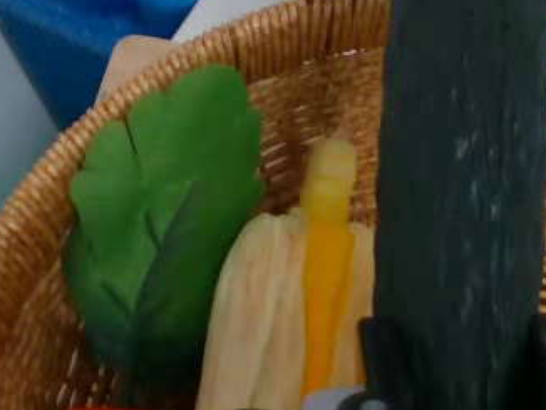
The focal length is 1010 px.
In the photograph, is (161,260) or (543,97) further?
(161,260)

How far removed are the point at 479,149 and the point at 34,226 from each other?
171 mm

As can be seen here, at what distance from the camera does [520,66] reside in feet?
0.571

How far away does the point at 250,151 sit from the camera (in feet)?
0.991

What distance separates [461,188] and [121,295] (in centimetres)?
15.3

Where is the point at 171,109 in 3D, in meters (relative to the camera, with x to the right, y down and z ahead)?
(-0.029, -0.027, 0.291)

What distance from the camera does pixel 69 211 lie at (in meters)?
0.308

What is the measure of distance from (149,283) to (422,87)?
0.475 ft

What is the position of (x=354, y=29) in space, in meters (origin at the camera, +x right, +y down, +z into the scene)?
(0.025, -0.054, 0.317)

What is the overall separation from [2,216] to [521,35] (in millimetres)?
182

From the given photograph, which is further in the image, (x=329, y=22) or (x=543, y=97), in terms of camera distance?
(x=329, y=22)

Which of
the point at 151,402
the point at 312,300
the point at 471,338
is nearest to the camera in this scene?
the point at 471,338

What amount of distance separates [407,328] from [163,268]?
0.446 feet

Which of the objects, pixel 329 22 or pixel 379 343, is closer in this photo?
pixel 379 343

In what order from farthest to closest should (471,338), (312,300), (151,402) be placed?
(151,402)
(312,300)
(471,338)

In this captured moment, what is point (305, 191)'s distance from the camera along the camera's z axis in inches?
12.70

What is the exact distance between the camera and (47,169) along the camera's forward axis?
0.306 m

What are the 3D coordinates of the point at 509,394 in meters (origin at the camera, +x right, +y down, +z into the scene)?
(0.041, 0.033, 0.173)

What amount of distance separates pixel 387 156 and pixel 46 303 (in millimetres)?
162

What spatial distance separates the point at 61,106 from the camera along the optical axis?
2.224 ft

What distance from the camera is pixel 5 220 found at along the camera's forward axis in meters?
0.303

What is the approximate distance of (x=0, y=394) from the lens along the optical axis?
300mm

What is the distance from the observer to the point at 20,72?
0.661m
